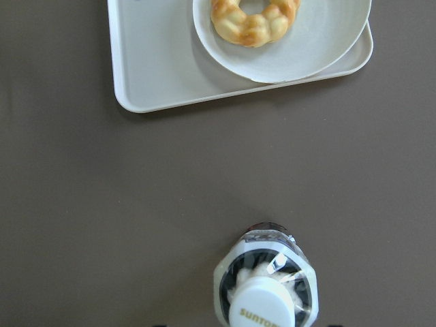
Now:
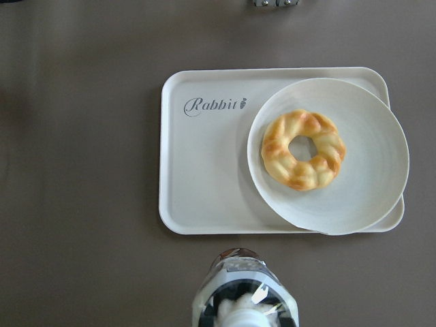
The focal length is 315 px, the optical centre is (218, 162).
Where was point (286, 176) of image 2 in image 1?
[237, 32]
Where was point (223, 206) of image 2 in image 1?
[179, 81]
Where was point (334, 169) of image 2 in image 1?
[288, 15]
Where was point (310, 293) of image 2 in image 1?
[278, 152]
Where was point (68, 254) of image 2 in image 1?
[38, 152]
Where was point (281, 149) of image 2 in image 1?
[228, 5]
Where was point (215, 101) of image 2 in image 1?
out of view
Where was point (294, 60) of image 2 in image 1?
out of view
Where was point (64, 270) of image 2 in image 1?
[36, 167]
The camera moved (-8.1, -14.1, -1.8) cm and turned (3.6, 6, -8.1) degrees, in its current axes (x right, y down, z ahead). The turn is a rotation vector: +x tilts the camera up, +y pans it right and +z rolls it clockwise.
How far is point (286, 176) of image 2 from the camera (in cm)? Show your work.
Same point in image 1: (237, 32)
Lens distortion: small
Corrected for the turn = (237, 32) rotated by (-3.6, -6, 8.1) degrees = (220, 57)
Parallax in y = 57 - 176 = -119 px
Pixels from centre = 57 - 162 = -105 px
Depth = (focal length · move down - pixels from centre · move ahead) / parallax = (315 · (-14.1) - (-105) · (-1.8)) / (-119) = (-4441.5 - 189) / (-119) = -4630.5 / (-119) = 38.9 cm
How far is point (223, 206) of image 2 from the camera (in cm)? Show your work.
Same point in image 1: (179, 81)
Lens distortion: small
Corrected for the turn = (179, 81) rotated by (-3.6, -6, 8.1) degrees = (156, 94)
Parallax in y = 94 - 206 = -112 px
Pixels from centre = 94 - 162 = -68 px
Depth = (focal length · move down - pixels from centre · move ahead) / parallax = (315 · (-14.1) - (-68) · (-1.8)) / (-112) = (-4441.5 - 122.4) / (-112) = -4563.9 / (-112) = 40.7 cm
